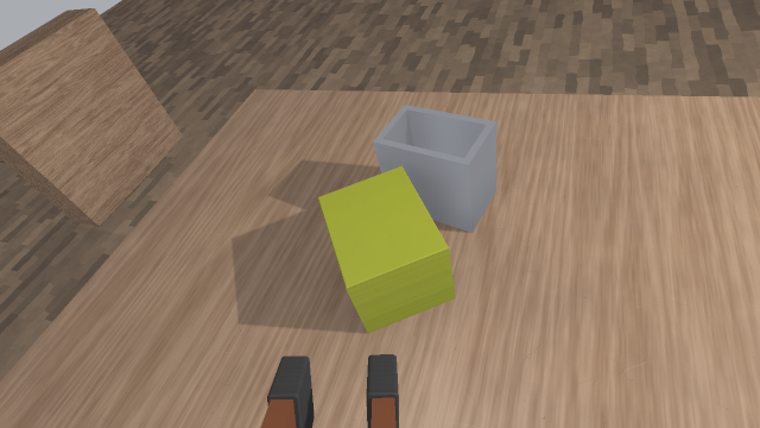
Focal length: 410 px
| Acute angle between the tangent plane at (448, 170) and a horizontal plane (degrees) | 90 |
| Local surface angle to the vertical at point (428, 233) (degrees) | 90 |
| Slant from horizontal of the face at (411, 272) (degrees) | 90 |
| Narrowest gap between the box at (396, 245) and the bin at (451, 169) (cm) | 0.6 |
